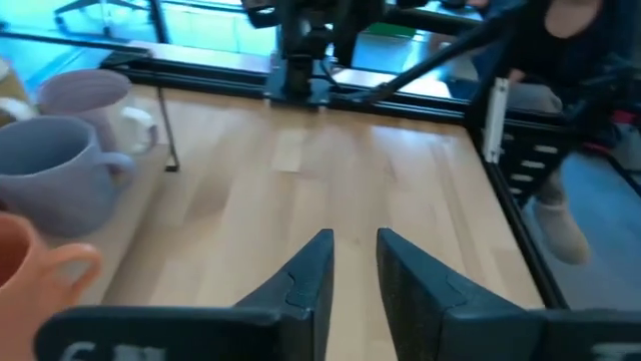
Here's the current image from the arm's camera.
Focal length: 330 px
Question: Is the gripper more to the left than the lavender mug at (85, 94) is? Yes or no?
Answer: No.

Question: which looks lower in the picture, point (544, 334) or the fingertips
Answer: Point (544, 334).

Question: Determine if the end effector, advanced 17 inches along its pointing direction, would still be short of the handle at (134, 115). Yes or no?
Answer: No.

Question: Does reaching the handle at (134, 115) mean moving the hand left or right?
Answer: Left.

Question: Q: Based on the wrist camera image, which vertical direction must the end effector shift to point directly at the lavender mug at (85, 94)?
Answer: Up.

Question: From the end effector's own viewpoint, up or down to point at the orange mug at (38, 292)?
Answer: Down.

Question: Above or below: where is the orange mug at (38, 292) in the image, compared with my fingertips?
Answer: Below.

